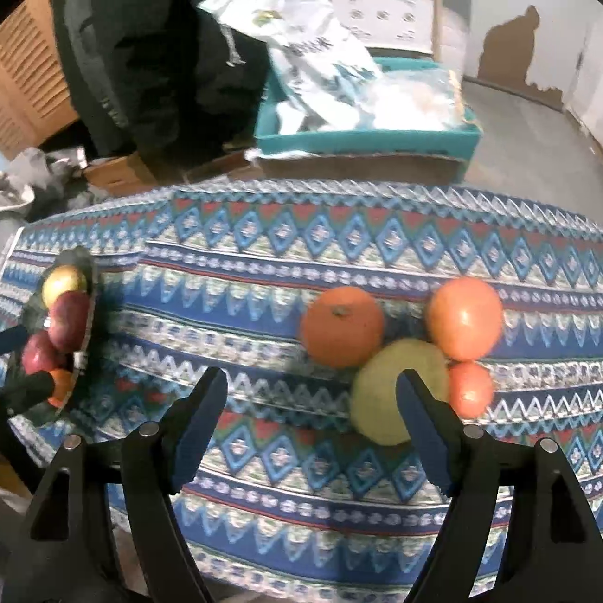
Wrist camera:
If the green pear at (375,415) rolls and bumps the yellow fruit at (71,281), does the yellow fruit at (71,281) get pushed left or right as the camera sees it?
left
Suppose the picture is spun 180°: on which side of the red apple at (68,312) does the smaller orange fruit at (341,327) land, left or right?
left
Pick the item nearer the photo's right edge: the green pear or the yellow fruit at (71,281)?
the green pear
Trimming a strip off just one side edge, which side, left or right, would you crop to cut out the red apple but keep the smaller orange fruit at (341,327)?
left
